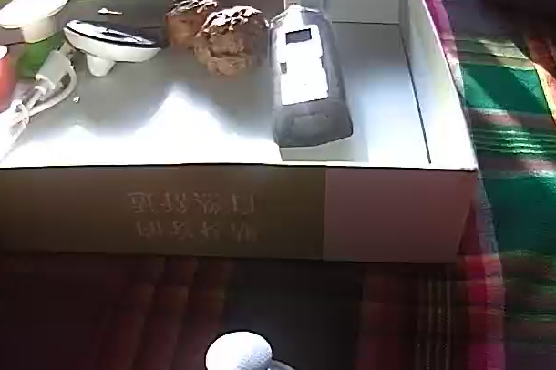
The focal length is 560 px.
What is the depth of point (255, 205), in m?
0.142
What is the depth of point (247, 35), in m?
0.204
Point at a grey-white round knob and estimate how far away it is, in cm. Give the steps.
Pixel: (239, 358)
Edge pixels: (205, 358), (272, 358)
Span in pixels = 272 - 205 = 67 px
Real span: about 1.3 cm
Distance from the camera = focal length * real span / span in pixels = 560 * 1.3 / 67 = 10.9 cm
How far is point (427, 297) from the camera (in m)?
0.148
